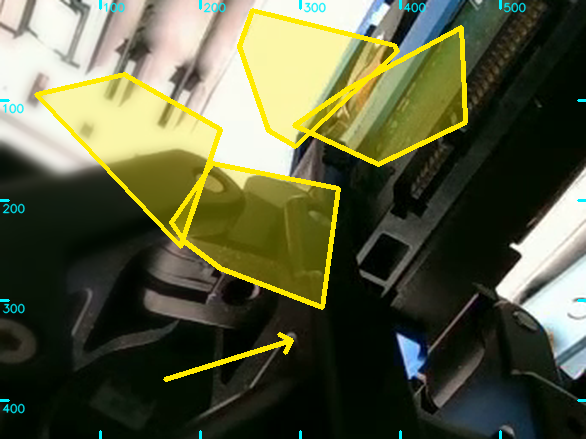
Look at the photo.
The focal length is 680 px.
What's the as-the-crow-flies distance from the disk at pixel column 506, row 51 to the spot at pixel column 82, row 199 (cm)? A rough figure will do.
8

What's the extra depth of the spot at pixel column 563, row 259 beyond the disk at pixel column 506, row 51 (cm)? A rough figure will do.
36

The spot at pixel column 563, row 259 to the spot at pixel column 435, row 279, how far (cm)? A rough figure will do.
39

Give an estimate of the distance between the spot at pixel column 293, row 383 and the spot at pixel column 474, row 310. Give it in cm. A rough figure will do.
6

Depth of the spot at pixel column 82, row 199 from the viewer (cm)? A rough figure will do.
10

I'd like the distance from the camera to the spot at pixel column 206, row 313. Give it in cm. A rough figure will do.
11

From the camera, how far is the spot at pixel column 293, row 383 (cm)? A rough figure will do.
9

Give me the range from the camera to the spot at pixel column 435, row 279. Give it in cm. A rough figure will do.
13

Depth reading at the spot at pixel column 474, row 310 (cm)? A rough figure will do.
13

